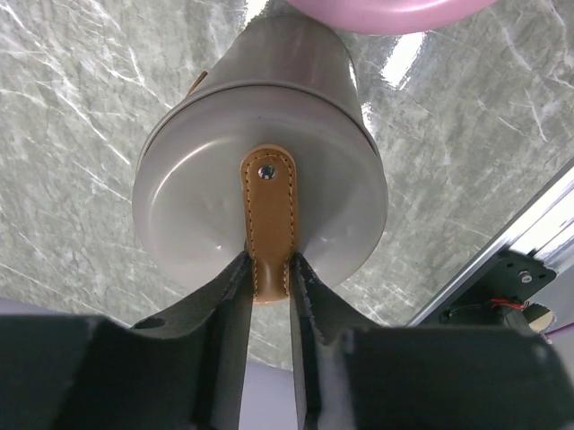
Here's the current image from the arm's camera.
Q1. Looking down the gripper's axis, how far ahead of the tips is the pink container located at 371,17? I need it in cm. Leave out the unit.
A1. 3.0

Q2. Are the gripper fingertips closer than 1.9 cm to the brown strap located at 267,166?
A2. no

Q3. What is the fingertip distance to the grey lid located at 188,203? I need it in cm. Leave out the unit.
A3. 4.1

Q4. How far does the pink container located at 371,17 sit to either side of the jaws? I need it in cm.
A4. right by 3.1

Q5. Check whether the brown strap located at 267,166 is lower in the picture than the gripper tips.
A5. no

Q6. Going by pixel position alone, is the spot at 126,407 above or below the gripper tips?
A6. below

